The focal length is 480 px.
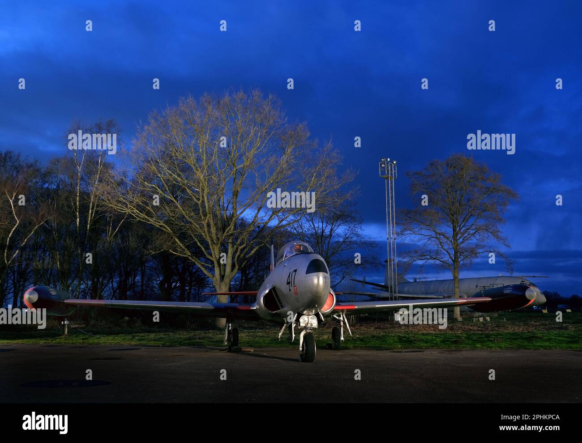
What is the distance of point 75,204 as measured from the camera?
132 feet

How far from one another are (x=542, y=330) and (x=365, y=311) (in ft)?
43.3

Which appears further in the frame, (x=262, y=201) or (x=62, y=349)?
(x=262, y=201)

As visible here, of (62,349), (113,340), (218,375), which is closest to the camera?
(218,375)

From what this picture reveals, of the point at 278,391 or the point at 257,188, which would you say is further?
the point at 257,188

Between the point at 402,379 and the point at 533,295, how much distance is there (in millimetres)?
9239

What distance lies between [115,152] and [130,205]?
14.7 ft

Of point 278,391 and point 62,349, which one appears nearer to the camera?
point 278,391

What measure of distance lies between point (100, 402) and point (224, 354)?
8.93 metres

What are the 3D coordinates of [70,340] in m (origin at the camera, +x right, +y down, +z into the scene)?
(-10.16, 5.49, 22.00)

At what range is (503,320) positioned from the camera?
38.4 metres

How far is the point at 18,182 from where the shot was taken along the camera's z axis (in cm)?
3753

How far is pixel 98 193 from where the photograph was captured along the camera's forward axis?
30953mm

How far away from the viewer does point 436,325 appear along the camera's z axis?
3100 cm

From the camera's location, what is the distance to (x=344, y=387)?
799cm

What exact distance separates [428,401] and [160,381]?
4739mm

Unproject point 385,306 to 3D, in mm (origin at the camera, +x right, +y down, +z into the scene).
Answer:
(3489, 3142, 17625)

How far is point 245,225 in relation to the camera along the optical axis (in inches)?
1793

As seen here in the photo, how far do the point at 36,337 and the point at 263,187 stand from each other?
51.0 ft

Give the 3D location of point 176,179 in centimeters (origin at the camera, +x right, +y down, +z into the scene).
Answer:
(-845, -308, 3519)

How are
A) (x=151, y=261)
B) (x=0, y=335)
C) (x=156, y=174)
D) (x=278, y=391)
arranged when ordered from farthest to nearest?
(x=151, y=261) > (x=156, y=174) > (x=0, y=335) > (x=278, y=391)

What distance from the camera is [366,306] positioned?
57.2 feet

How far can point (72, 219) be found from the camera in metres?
40.2
